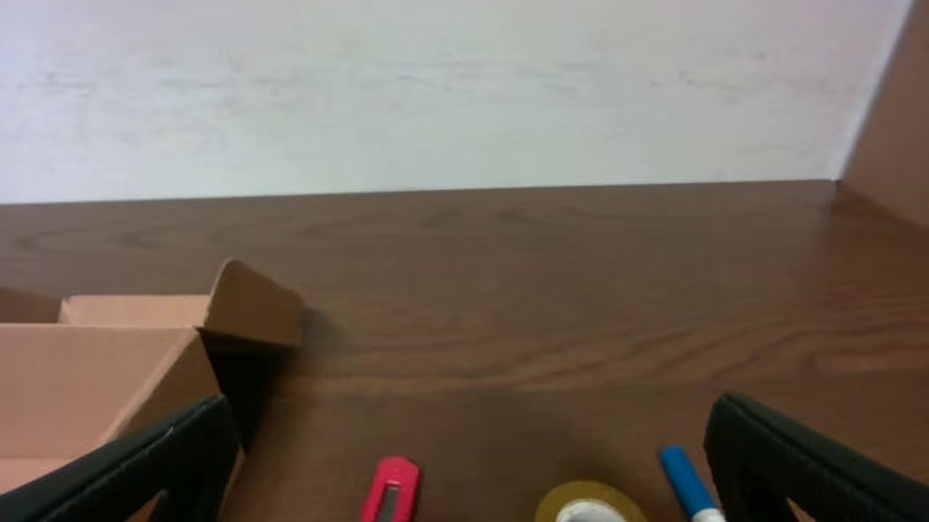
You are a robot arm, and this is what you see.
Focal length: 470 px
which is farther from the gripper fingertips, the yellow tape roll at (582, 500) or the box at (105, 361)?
the box
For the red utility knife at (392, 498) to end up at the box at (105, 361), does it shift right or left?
left
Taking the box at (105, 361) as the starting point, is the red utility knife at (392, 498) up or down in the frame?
down
